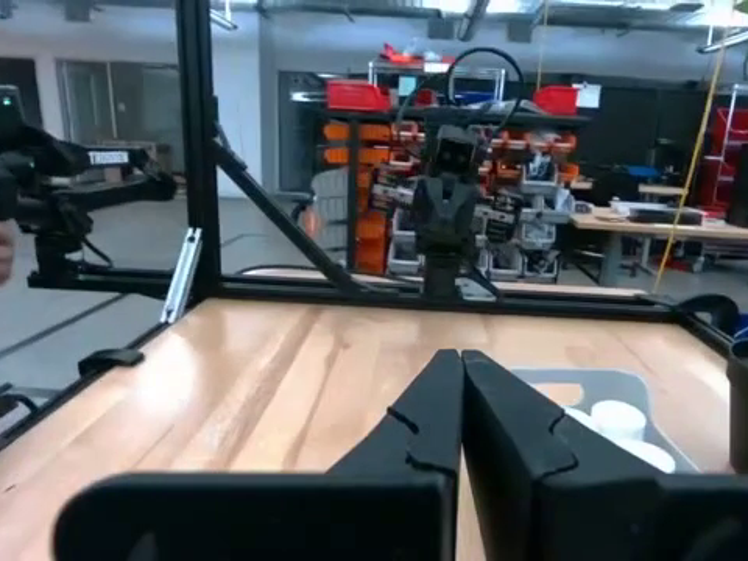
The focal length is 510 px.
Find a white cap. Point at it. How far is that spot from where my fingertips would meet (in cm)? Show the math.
Where the fingertips would meet: at (455, 367), depth ≈ 10.9 cm
White cap: at (617, 418), depth ≈ 32.8 cm
Ahead = object depth - fingertip depth = 32.8 - 10.9 = 21.9 cm
Right of the fingertips ≈ 12.7 cm
Down from the fingertips ≈ 7.1 cm
Total distance = sqrt(ahead^2 + right^2 + down^2) = sqrt(21.9^2 + 12.7^2 + 7.1^2) = 26.3 cm
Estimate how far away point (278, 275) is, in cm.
85.7
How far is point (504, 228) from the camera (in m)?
0.622
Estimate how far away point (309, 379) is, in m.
0.533
